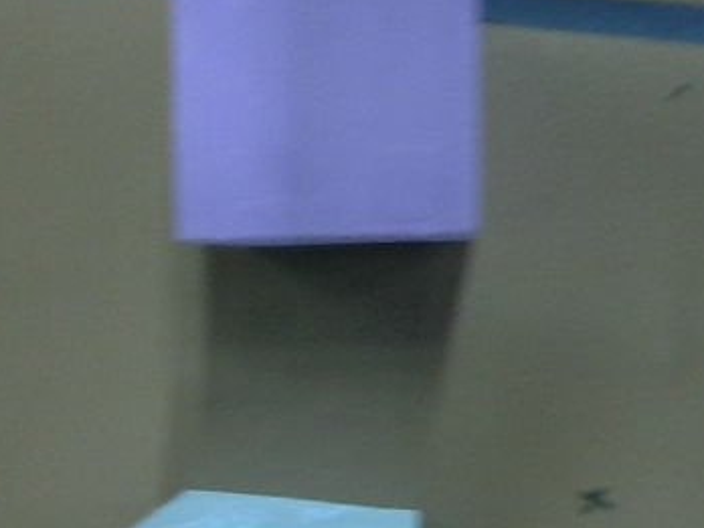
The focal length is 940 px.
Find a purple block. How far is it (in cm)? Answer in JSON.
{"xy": [324, 43], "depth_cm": 18.3}
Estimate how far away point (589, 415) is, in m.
0.24
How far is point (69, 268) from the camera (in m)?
0.24
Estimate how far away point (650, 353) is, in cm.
24.1
